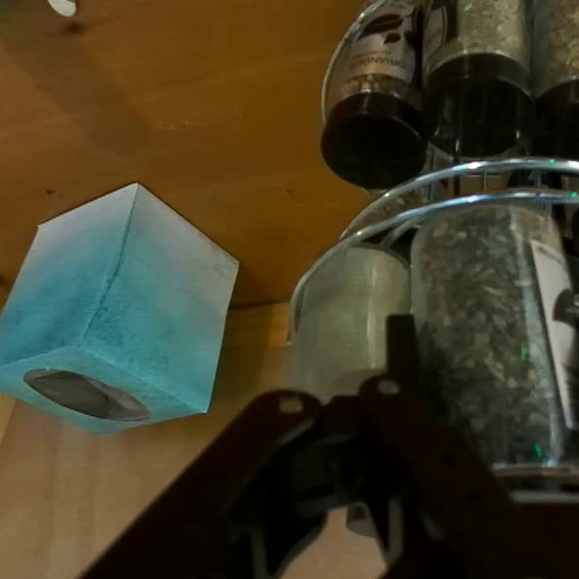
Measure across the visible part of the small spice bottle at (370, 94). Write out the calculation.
True span ≈ 7.4 cm
Opposite edges: (367, 23), (374, 188)
Span in pixels = sqrt((374 - 367)^2 + (188 - 23)^2) = 165 px
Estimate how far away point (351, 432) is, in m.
0.119
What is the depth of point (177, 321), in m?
0.452
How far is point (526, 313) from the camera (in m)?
0.145
